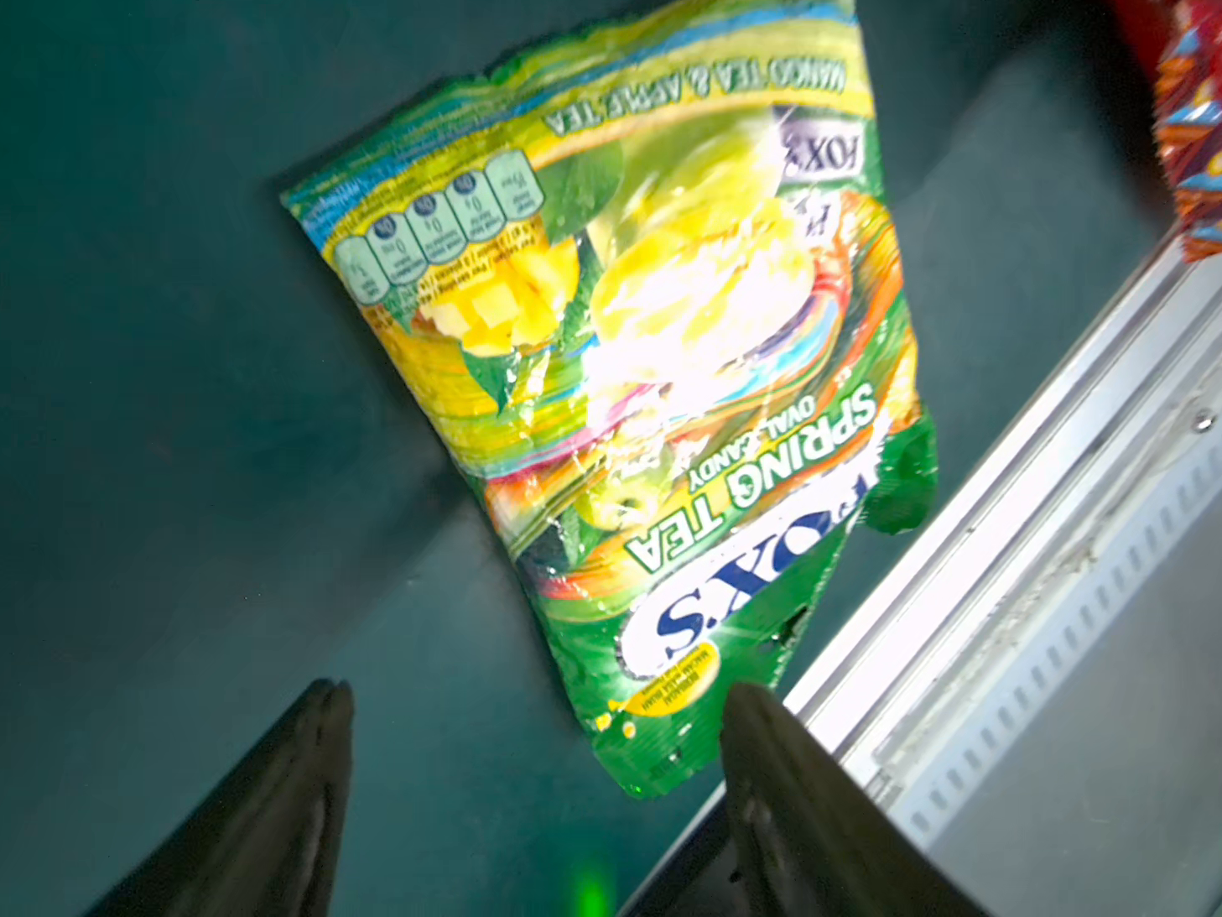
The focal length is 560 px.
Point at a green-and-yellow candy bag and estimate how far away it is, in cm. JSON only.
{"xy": [606, 240], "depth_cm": 11.3}
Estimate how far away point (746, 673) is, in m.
0.158
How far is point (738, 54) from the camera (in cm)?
11.6
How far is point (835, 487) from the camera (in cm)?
14.7
